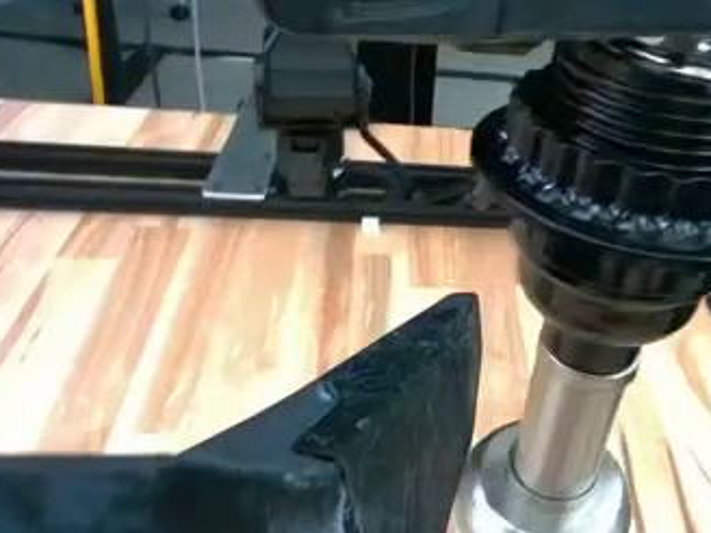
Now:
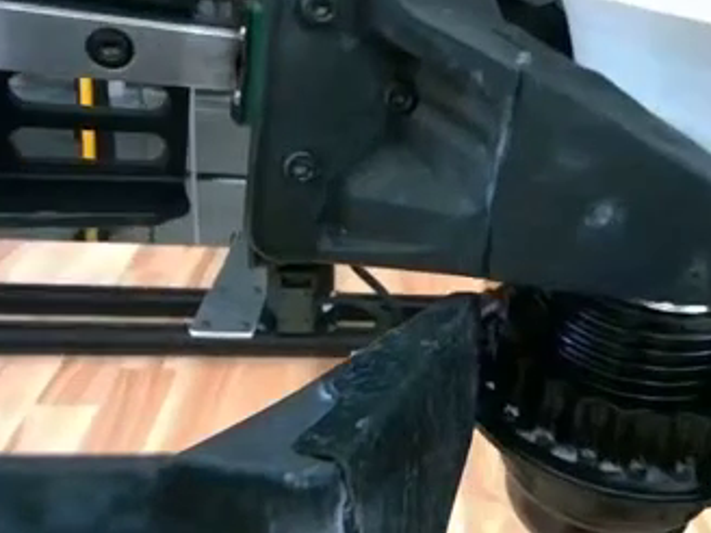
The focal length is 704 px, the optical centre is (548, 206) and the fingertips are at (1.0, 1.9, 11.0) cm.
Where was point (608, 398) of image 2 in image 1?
[625, 162]
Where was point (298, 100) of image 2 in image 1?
out of view
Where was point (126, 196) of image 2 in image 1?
out of view
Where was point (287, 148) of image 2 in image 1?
out of view
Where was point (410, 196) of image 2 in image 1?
out of view
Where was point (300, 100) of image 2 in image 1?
out of view
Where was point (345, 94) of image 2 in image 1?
out of view
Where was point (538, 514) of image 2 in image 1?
[551, 293]
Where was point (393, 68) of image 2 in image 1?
out of view
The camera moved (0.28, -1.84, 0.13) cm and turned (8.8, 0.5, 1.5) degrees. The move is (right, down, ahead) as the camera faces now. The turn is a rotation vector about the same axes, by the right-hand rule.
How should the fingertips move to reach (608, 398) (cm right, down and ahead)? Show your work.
Match in image 1: (625, 162)
Lens distortion: small
With the camera's turn undone = (625, 162) rotated by (-8.8, -0.5, -1.5) degrees = (619, 268)
Parallax in y = 268 - 398 = -130 px
Pixels from centre = 268 - 206 = 62 px
Depth = (focal length * move down - pixels from centre * move ahead) / parallax = (704 * (-1.84) - 62 * 0.13) / (-130) = (-1295.36 - 8.06) / (-130) = -1303.42 / (-130) = 10.0 cm
Right of the camera = (x - centre x) * depth / focal length = (608 - 548) * 10.0 / 704 = 0.9 cm
Down from the camera = (y - centre y) * depth / focal length = (398 - 206) * 10.0 / 704 = 2.7 cm
Offset = (right, down, depth) - fingertips = (0.9, 2.7, 10.0) - (1.0, 1.9, 11.0) = (-0.1, 0.8, -1.0) cm
Would closing now pinch that exact spot? yes
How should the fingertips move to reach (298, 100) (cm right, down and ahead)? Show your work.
Match in image 1: out of view, so can't triangulate
Depth by eye ~ 11.0 cm
Right of the camera = (x - centre x) * depth / focal length = (298 - 548) * 11.0 / 704 = -3.9 cm
Down from the camera = (y - centre y) * depth / focal length = (100 - 206) * 11.0 / 704 = -1.7 cm
Offset = (right, down, depth) - fingertips = (-3.9, -1.7, 11.0) - (1.0, 1.9, 11.0) = (-4.9, -3.6, 0.0) cm
Would closing now pinch that exact spot? no
